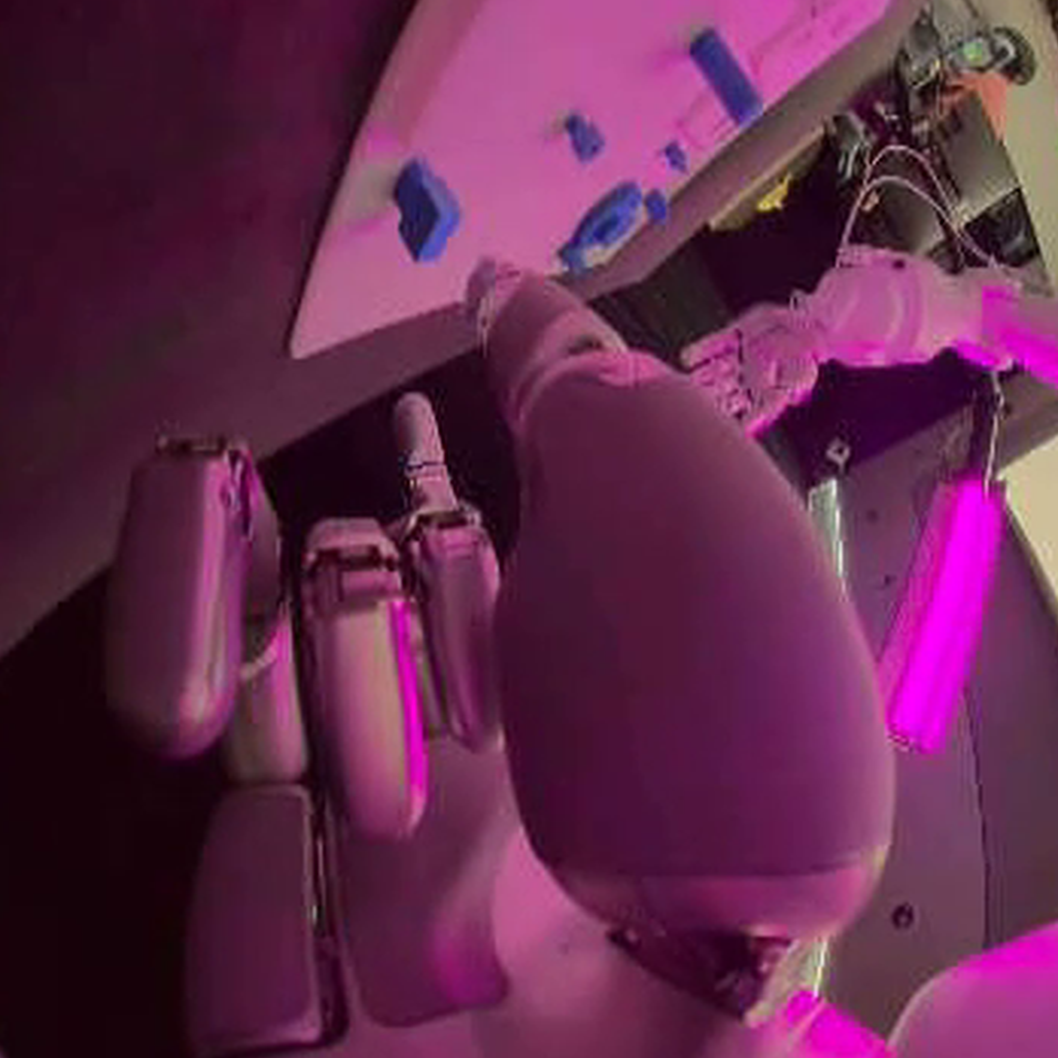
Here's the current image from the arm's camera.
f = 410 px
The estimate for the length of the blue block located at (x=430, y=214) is 1.2 inches.
